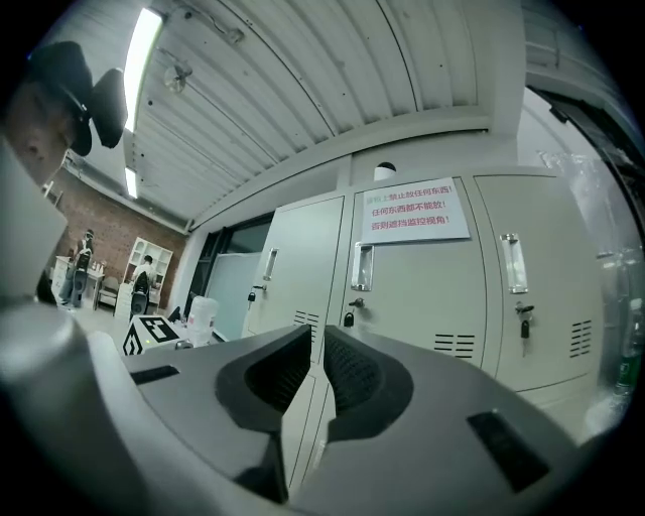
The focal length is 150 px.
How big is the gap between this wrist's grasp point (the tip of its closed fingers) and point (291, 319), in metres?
0.270

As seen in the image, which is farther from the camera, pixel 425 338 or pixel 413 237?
pixel 413 237

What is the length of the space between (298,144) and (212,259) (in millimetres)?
2534

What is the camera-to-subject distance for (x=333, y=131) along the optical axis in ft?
3.705

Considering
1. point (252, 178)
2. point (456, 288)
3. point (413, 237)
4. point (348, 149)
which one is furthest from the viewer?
point (252, 178)

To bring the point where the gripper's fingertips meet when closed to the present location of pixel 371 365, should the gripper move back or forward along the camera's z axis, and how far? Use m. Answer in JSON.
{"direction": "back", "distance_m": 0.046}

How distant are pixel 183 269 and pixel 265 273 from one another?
3.686 meters

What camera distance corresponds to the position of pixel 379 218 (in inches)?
12.61

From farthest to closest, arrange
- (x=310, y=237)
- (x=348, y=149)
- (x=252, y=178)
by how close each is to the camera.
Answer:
(x=252, y=178)
(x=348, y=149)
(x=310, y=237)

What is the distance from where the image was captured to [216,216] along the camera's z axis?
8.317 feet

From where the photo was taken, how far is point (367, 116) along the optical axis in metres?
0.941

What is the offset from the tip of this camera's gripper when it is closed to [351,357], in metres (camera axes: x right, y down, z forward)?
(0.024, 0.006, -0.031)

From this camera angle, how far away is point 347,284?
1.009 feet

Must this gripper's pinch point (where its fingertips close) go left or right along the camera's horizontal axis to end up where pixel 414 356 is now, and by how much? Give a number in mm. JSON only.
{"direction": "right", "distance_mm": 53}

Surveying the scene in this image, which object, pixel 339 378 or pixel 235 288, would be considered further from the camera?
pixel 235 288

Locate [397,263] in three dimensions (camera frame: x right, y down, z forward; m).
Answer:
(0.145, 0.018, 0.268)

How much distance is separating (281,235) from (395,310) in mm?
387

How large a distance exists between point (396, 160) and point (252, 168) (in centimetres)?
162.8

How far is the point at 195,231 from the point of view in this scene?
10.601 ft

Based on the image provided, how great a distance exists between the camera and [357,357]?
7.1 centimetres

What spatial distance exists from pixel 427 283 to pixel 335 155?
4.335ft

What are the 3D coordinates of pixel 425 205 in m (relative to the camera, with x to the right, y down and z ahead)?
(0.218, -0.102, 0.270)

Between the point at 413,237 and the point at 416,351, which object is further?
the point at 413,237

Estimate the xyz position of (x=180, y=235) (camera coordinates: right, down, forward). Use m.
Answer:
(-3.875, -0.524, 3.319)

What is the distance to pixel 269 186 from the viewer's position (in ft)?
5.458

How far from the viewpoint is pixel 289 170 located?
1418 millimetres

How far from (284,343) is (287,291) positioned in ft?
1.034
